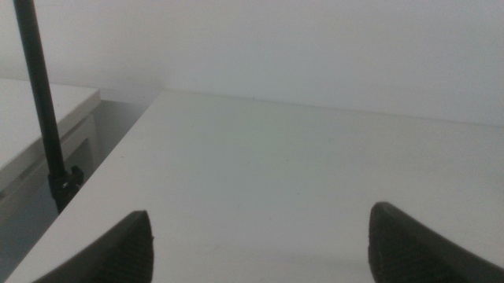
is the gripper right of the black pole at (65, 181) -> Yes.
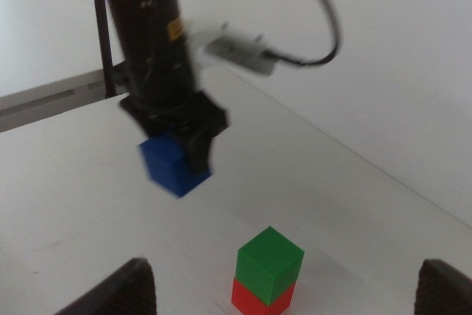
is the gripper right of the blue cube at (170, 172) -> Yes.
